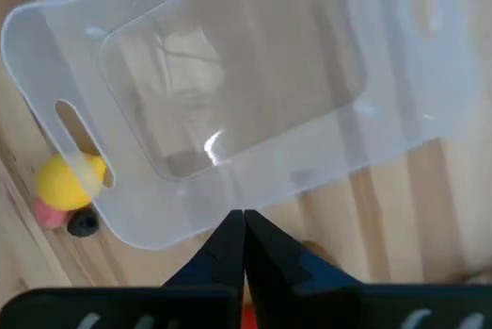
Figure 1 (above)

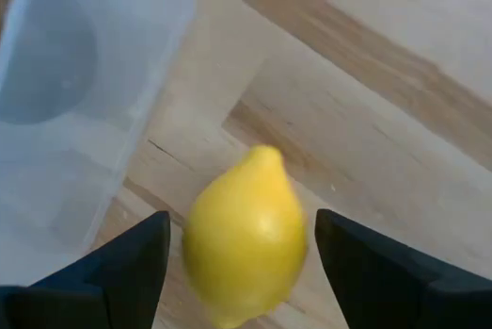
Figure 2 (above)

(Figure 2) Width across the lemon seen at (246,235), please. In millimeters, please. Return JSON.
{"result_mm": 44}
